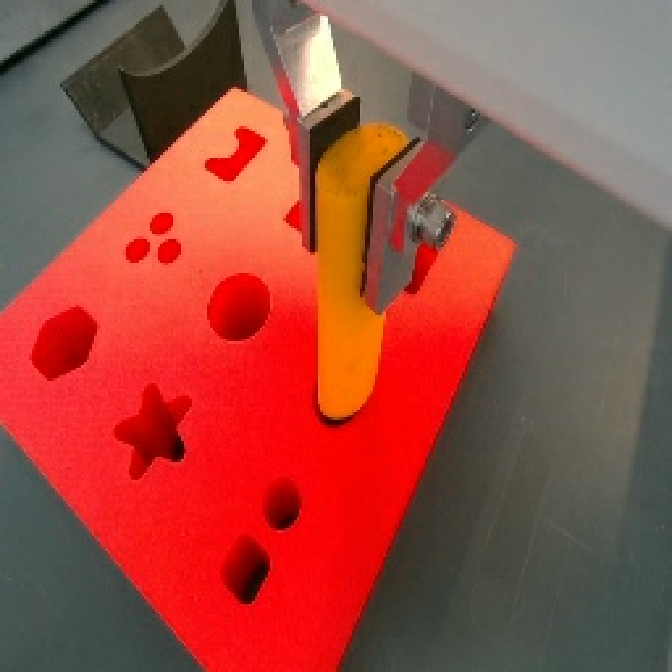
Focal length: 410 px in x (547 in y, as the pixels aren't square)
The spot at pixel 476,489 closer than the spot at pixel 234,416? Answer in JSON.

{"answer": false}

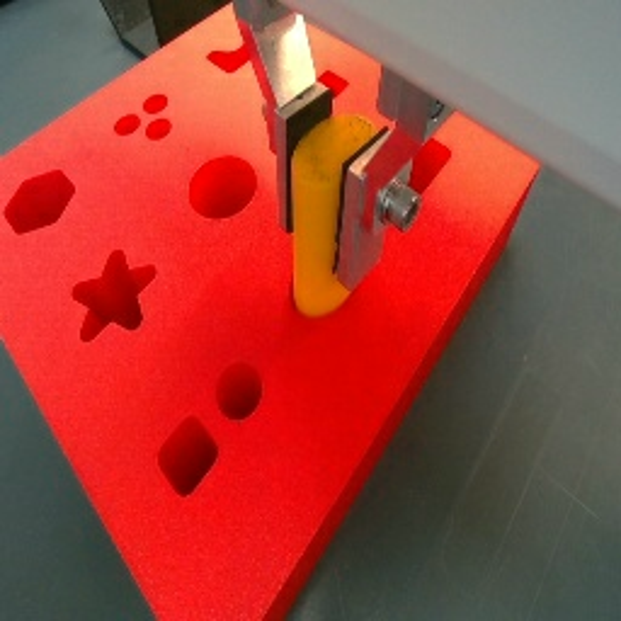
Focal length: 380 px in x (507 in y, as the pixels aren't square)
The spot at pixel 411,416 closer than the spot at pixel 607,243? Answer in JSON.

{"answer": true}

